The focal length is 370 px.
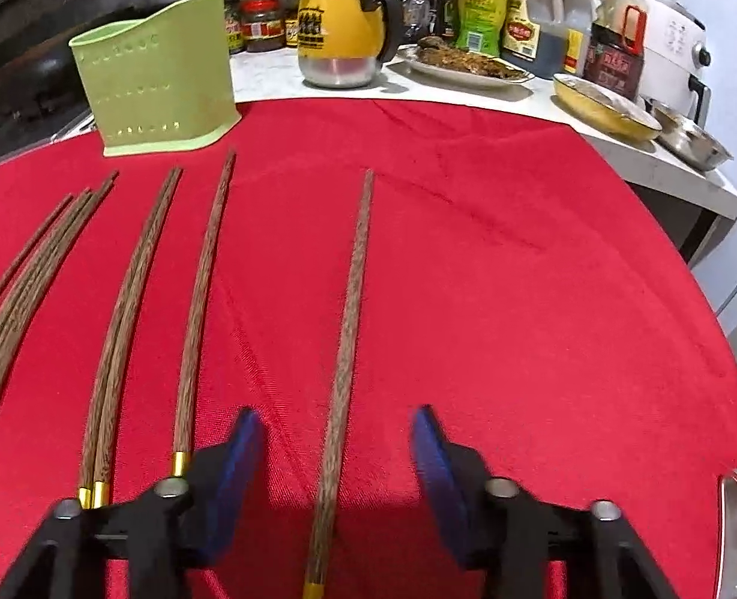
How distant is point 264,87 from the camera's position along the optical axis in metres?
0.404

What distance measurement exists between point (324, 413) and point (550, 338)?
0.110 meters

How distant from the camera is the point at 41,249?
0.610 ft

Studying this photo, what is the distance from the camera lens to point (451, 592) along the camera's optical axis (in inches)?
3.60

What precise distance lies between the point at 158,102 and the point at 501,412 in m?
0.326

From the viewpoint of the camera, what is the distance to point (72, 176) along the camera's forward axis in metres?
0.262

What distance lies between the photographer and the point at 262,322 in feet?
0.526

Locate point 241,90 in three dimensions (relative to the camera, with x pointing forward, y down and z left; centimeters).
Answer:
(40.0, -27.1, 15.5)

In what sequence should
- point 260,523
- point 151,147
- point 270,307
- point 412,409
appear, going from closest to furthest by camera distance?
point 260,523, point 412,409, point 270,307, point 151,147

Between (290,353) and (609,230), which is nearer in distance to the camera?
(290,353)

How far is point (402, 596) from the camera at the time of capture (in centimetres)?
9.0

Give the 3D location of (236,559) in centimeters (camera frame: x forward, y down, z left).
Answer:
(9.5, 8.6, 4.2)

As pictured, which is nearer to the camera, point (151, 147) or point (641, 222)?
point (641, 222)

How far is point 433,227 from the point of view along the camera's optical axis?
0.209 metres

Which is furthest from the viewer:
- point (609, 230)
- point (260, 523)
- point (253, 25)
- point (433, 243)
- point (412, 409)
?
point (253, 25)

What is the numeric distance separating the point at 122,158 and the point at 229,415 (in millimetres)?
293

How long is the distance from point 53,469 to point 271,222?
0.174 metres

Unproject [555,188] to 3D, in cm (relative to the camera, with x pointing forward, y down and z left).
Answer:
(25.4, -8.8, -14.7)

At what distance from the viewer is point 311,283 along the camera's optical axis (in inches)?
6.93

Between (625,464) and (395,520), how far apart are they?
104mm

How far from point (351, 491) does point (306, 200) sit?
16.9 centimetres

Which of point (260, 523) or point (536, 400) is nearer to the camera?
point (260, 523)

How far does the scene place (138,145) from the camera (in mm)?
274
